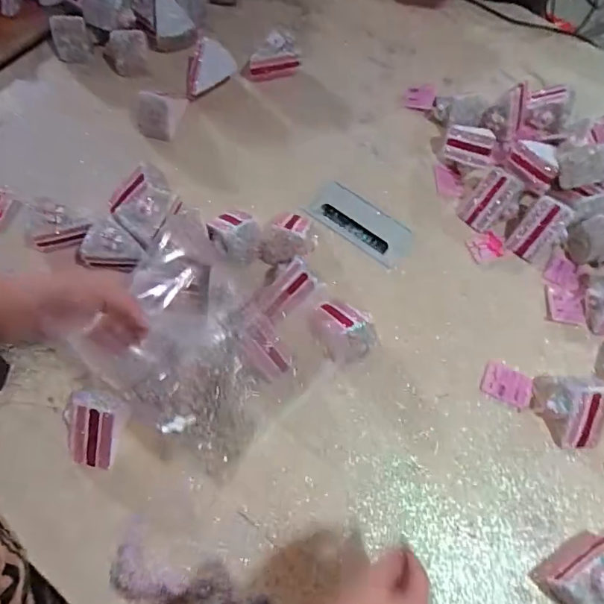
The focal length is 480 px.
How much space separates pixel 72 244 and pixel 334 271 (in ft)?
1.227

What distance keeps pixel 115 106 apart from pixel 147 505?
2.057ft

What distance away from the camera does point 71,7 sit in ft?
2.671

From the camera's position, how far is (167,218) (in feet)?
2.133

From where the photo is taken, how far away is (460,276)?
682 millimetres

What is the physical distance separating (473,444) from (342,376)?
183 mm

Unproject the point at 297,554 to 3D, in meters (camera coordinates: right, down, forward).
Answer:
(-0.006, 0.289, 0.546)

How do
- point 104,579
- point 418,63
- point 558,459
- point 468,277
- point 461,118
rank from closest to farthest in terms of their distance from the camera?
point 104,579 < point 558,459 < point 468,277 < point 461,118 < point 418,63

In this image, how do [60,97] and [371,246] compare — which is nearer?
[371,246]

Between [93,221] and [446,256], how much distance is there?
0.498m

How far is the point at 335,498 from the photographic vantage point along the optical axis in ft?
1.877

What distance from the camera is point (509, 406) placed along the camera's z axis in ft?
2.021

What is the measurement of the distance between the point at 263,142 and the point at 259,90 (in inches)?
3.69

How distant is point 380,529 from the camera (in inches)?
21.95

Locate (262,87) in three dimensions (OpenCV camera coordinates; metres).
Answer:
(-0.070, -0.374, 0.830)

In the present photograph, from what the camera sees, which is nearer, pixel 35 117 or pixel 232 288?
pixel 232 288

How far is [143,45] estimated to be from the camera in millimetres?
799

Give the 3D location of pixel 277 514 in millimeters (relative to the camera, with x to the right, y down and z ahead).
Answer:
(-29, 252, 564)

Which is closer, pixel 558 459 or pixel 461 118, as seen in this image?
pixel 558 459

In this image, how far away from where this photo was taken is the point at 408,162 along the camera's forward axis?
0.774 metres

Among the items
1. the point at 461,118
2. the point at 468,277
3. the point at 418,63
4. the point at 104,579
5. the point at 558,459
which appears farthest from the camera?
the point at 418,63

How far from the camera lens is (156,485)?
0.573 m

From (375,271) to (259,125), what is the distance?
0.336 m
